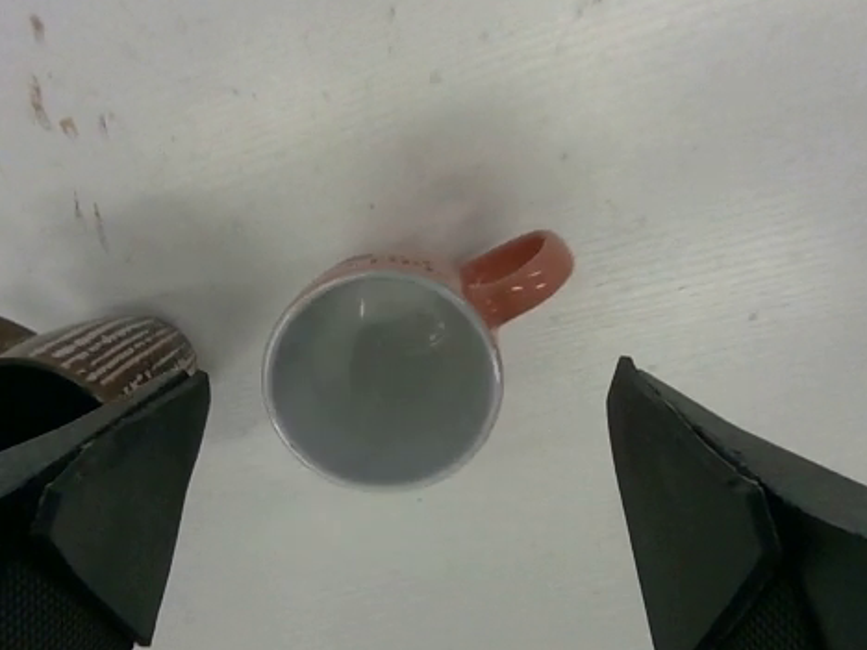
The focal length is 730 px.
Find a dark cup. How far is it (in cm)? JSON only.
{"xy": [12, 393], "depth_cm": 23.0}
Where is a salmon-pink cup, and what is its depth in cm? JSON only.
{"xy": [382, 376], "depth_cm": 21.8}
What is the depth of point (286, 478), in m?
0.310
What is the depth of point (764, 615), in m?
0.086
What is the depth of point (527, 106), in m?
0.260
